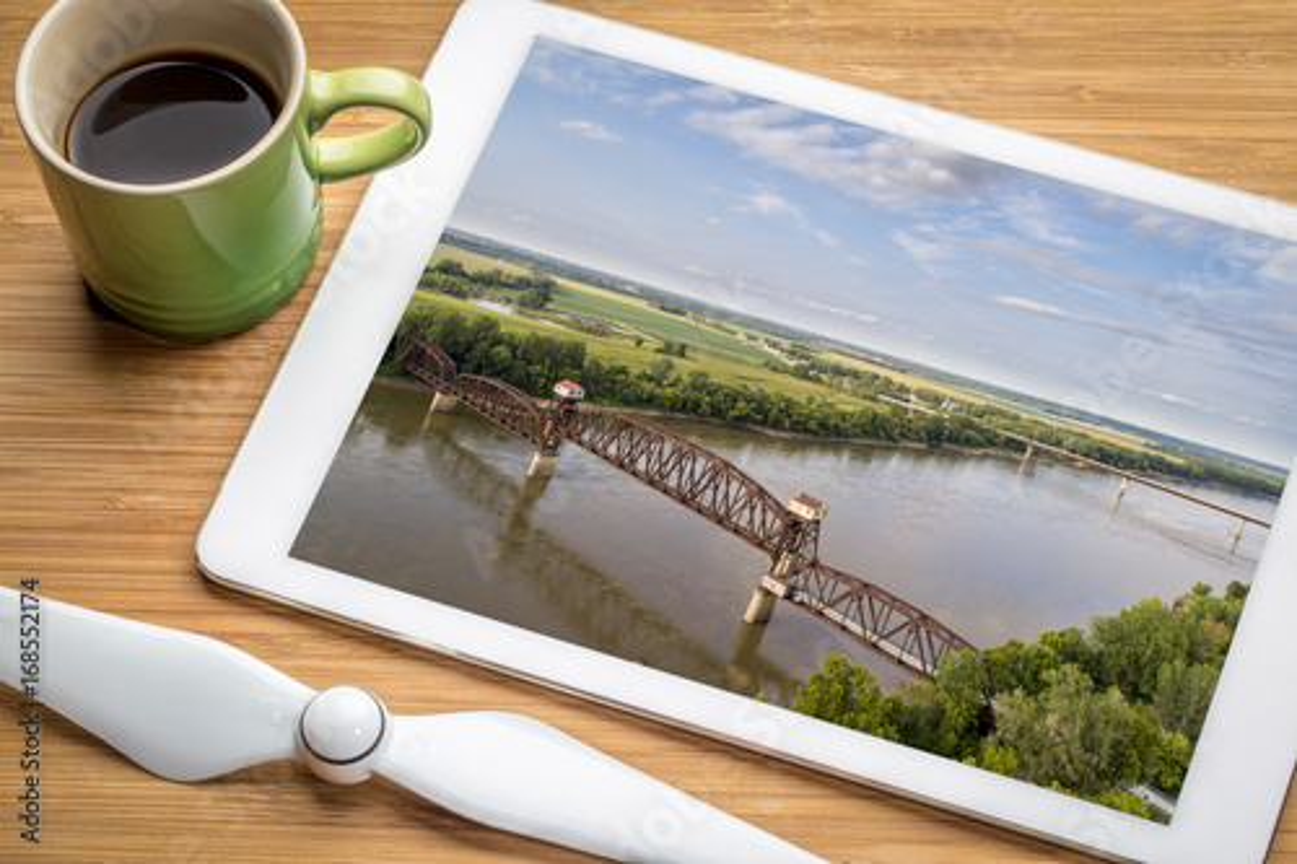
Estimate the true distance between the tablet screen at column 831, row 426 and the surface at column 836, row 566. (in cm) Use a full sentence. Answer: The vector from the tablet screen at column 831, row 426 to the surface at column 836, row 566 has a length of 3.4 cm.
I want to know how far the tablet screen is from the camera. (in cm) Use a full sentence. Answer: In camera coordinates, the tablet screen has a depth of 30.7 cm.
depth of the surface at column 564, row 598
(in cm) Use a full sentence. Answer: In camera coordinates, the surface at column 564, row 598 has a depth of 28.0 cm.
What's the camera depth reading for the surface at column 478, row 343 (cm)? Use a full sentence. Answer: The scene depth at the surface at column 478, row 343 is 30.4 cm.
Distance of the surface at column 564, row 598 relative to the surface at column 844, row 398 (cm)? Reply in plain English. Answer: Straight-line distance, the surface at column 844, row 398 to the surface at column 564, row 598: 7.9 cm.
